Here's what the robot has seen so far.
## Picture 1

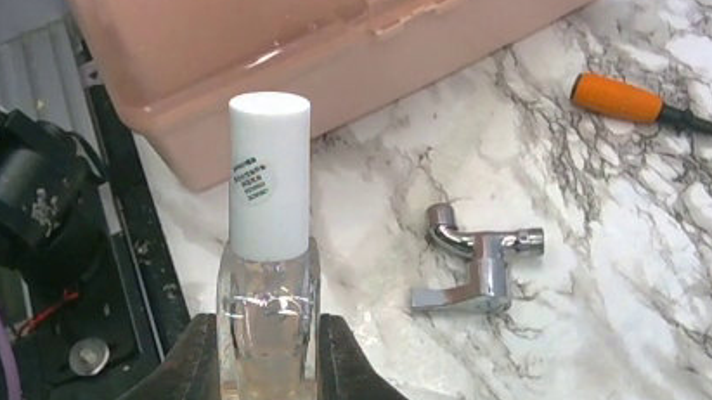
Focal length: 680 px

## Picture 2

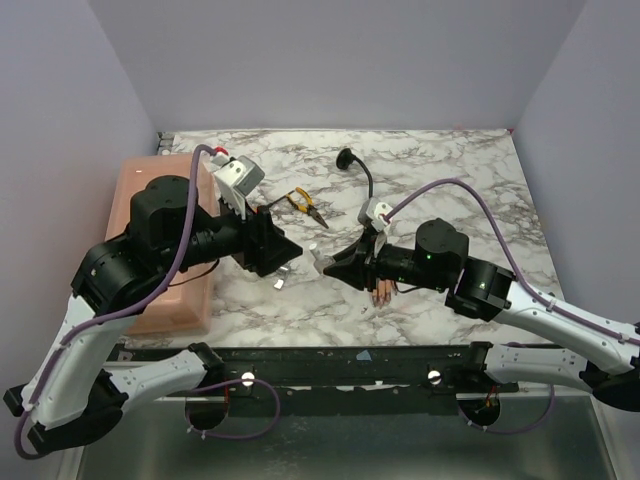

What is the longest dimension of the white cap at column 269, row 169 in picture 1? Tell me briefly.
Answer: About 1.3 in.
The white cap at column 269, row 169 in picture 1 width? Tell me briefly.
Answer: Roughly 0.6 in.
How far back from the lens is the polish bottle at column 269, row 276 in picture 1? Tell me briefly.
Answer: Estimated at 5.2 in.
